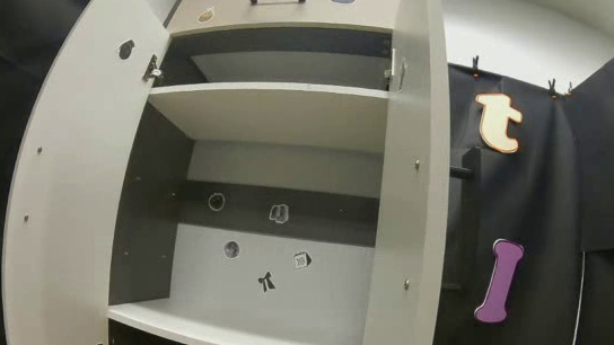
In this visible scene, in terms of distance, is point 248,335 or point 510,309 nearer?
point 248,335

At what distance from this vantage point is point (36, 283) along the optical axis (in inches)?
16.24

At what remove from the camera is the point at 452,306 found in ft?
2.983

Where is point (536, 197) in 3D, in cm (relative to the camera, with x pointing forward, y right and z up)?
(103.8, 77.8, -6.5)

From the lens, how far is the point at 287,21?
629 millimetres

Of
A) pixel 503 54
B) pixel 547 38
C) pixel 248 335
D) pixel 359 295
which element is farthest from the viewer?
pixel 547 38

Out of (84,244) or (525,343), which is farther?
(525,343)

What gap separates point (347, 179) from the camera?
82.9 cm

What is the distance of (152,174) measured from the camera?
0.754 meters

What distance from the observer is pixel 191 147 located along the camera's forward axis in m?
0.918

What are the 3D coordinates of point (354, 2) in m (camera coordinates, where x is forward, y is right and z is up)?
(0.613, 0.083, 0.377)

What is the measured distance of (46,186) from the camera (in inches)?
17.63

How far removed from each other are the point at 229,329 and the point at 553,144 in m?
1.274

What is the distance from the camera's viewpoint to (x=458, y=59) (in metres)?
1.275

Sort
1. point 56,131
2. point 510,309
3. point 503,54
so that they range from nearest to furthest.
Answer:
point 56,131 < point 510,309 < point 503,54

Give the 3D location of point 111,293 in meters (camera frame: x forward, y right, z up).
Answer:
(0.610, -0.406, -0.258)

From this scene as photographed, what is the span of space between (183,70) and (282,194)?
426 millimetres

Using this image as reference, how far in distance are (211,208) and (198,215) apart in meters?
0.044

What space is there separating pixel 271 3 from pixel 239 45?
127 millimetres

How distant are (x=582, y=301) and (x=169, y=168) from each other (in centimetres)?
136.1

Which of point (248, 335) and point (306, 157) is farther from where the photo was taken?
point (306, 157)

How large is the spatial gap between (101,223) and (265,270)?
1.295 feet

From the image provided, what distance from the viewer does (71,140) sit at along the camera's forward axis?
0.497 metres
